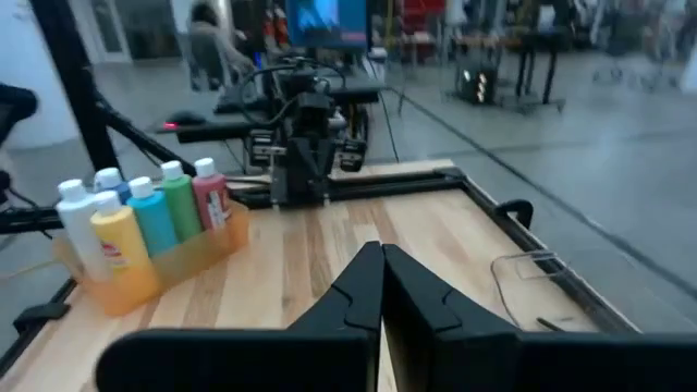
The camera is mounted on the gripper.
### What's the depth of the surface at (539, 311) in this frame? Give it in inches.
Roughly 19.0 inches.

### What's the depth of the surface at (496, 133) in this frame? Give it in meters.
4.134 meters, roughly.

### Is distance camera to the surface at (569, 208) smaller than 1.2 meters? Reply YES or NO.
NO

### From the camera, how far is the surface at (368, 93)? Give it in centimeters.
Roughly 127.7 centimeters.

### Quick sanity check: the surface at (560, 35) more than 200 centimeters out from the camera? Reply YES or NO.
YES

